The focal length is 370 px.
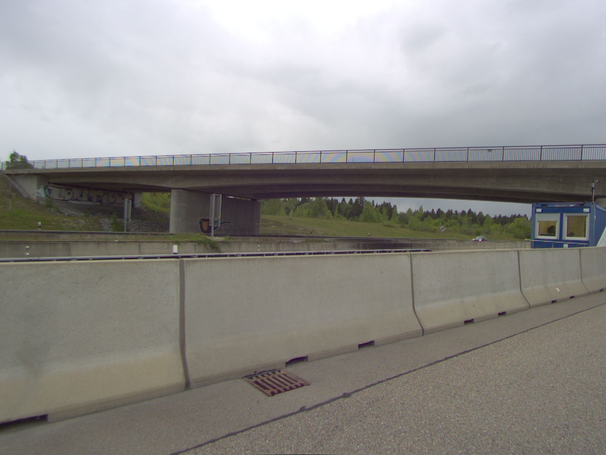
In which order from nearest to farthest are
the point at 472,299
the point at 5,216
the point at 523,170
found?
the point at 472,299 → the point at 523,170 → the point at 5,216

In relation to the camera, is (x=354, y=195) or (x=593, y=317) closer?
(x=593, y=317)

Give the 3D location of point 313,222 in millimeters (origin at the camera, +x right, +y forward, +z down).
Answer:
(2126, 77828, -941)

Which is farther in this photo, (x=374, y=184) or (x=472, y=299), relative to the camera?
(x=374, y=184)

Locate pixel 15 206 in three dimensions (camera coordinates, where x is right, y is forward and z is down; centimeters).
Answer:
(-3605, 4649, -251)

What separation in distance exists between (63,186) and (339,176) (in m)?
42.6

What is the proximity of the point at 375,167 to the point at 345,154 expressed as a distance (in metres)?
3.08

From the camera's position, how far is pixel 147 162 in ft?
142

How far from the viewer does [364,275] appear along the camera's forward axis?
5067mm

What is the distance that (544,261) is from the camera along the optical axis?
336 inches

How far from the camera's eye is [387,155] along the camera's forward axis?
106ft

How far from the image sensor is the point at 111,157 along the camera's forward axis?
45215 millimetres

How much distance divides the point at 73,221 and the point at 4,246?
2922cm

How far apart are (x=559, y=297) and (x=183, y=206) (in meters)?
40.4

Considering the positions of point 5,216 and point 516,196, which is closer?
point 516,196

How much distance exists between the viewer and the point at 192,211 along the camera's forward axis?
4442 cm

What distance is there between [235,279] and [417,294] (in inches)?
122

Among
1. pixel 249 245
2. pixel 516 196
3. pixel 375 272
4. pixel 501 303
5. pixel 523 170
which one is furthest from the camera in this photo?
pixel 516 196

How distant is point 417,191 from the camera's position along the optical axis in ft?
127

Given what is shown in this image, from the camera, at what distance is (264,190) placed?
44866 mm

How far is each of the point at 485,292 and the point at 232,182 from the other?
118 ft

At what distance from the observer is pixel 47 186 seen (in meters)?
52.8

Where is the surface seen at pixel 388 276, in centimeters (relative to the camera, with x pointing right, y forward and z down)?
(123, 538, 69)
